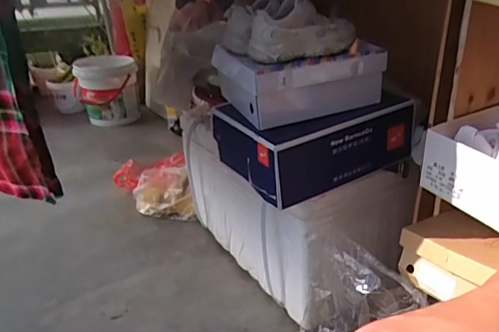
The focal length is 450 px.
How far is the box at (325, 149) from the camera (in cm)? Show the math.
Endpoints: (219, 158), (411, 143)
Actual size ≈ 37.9 cm
Size in pixels = √((411 − 219)² + (158 − 143)²) = 193 px
Distance from the camera = focal length × actual size / size in pixels = 450 × 37.9 / 193 = 88.4 cm
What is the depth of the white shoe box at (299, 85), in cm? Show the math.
Endpoints: (212, 65), (387, 60)
Actual size ≈ 32.5 cm
Size in pixels = √((387 − 212)² + (65 − 60)²) = 175 px
Distance from the camera = focal length × actual size / size in pixels = 450 × 32.5 / 175 = 83.6 cm
